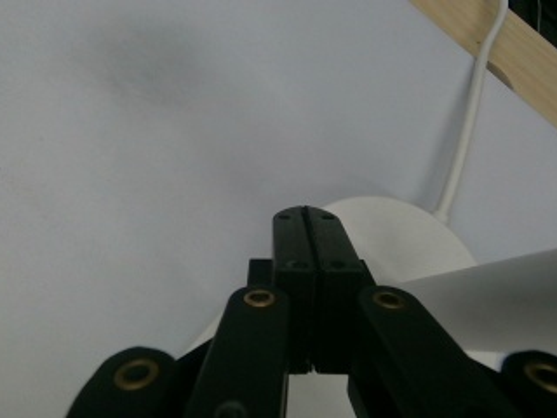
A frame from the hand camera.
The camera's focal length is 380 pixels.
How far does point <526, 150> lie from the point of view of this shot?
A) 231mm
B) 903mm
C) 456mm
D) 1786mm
A
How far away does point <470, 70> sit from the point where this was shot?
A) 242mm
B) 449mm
A
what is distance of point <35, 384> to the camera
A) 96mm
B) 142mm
B
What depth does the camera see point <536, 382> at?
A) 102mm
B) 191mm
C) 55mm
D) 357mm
C
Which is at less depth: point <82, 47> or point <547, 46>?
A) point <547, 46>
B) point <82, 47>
B
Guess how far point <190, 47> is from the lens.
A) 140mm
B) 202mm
B
